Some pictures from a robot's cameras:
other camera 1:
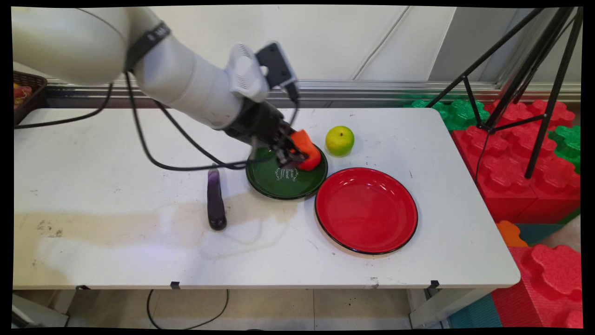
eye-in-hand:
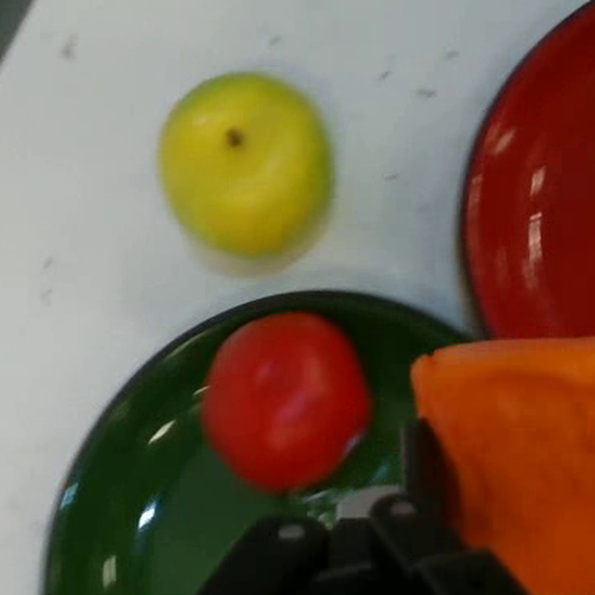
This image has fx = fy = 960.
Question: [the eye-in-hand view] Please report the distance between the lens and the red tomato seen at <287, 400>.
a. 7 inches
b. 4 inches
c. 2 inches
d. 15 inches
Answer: d

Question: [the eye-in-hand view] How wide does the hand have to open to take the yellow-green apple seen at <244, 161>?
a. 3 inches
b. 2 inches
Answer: a

